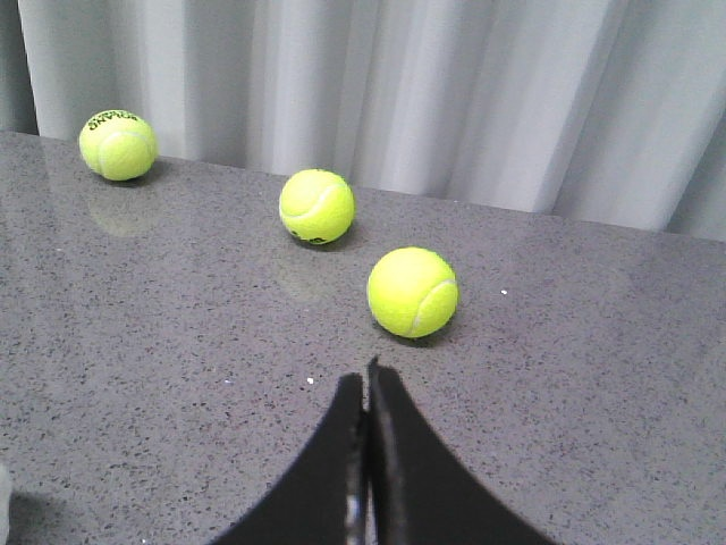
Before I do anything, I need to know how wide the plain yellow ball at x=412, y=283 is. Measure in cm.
The real-world width of the plain yellow ball at x=412, y=283 is close to 6.5 cm.
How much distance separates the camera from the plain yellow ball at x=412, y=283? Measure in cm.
The plain yellow ball at x=412, y=283 is at a depth of 38.8 cm.
